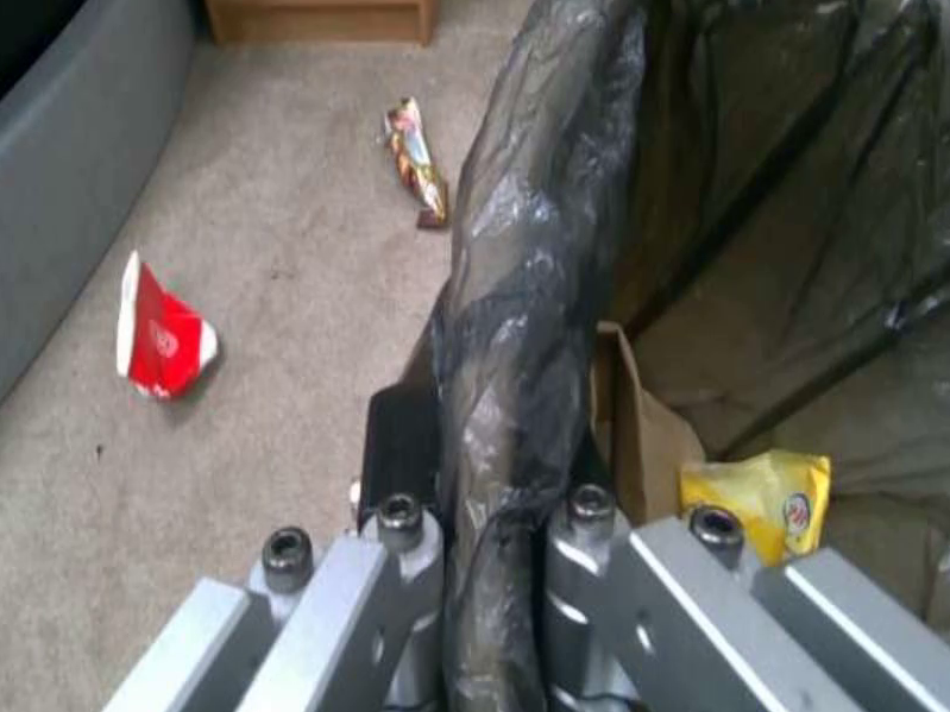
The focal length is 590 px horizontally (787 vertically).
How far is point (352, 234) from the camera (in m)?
0.776
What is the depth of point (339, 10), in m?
1.009
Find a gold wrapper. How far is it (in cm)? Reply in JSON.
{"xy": [408, 144], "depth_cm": 81.8}
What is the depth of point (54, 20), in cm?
71.9
